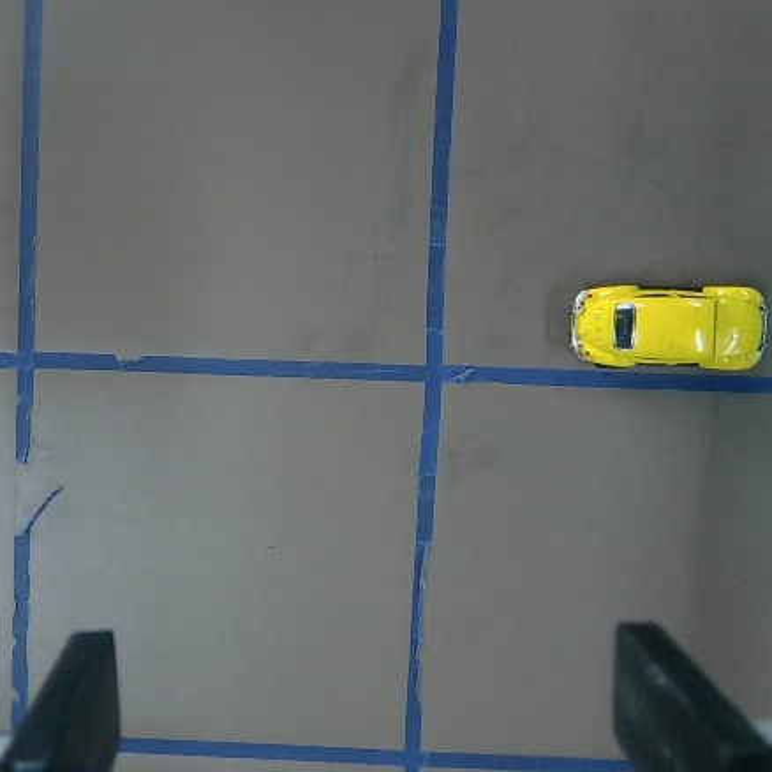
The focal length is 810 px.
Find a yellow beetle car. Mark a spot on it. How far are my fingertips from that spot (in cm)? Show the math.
Where the fingertips would meet: pixel (361, 650), depth ≈ 16.0 cm
Yellow beetle car: pixel (623, 323), depth ≈ 45.3 cm
Ahead = object depth - fingertip depth = 45.3 - 16.0 = 29.3 cm
Right of the fingertips ≈ 16.5 cm
Down from the fingertips ≈ -7.1 cm
Distance = √(ahead² + right² + down²) = √(29.3² + 16.5² + (-7.1)²) = 34.4 cm
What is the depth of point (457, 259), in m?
0.484
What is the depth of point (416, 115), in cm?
47.8
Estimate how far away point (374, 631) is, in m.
0.501
